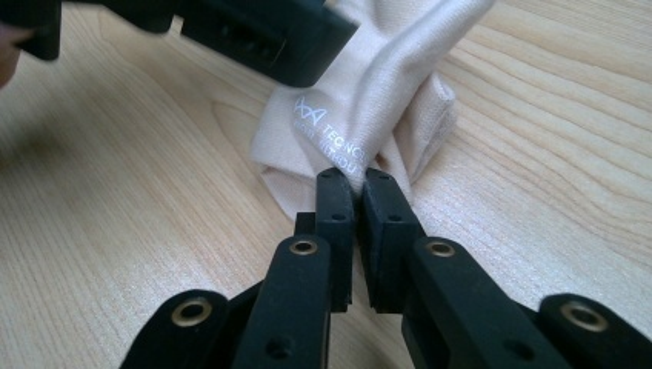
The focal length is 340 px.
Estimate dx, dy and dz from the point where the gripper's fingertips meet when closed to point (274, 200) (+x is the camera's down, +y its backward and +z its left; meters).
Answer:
(-0.001, -0.002, 0.026)

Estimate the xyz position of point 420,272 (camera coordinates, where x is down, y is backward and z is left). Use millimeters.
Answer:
(17, -63, -18)

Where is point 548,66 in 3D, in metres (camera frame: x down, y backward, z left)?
(-0.047, -0.134, -0.090)

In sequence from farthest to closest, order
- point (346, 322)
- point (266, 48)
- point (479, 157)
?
point (479, 157) > point (346, 322) > point (266, 48)

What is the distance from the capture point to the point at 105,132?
15.1cm

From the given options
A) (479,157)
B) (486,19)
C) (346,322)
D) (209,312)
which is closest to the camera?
(209,312)

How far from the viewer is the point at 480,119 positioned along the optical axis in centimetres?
12.6

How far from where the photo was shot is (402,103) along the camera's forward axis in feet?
0.294

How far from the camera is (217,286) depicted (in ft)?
0.355

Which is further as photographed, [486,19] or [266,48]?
[486,19]

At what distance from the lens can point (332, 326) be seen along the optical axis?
0.097 m

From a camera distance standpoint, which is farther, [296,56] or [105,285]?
[105,285]

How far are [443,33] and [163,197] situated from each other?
4.39 inches

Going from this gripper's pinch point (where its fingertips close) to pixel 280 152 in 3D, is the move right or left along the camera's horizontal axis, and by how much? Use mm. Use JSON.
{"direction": "left", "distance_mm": 23}

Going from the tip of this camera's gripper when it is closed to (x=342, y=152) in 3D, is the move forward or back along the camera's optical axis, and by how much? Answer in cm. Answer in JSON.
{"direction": "back", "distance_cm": 2.0}

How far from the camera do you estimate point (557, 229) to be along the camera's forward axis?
0.334 ft

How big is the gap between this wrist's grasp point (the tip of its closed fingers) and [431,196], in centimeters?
2.7

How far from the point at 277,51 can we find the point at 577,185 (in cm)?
10.3

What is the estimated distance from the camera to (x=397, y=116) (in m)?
0.091

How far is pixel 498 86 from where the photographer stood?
0.132 meters

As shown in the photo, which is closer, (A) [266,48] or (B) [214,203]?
(A) [266,48]

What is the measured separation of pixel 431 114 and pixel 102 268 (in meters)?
0.122

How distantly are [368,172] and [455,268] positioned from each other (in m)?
0.039

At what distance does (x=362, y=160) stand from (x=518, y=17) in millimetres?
119

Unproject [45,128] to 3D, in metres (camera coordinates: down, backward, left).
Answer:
(-0.027, -0.158, 0.134)

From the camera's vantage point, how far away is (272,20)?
0.235ft

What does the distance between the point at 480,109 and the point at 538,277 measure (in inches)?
2.53
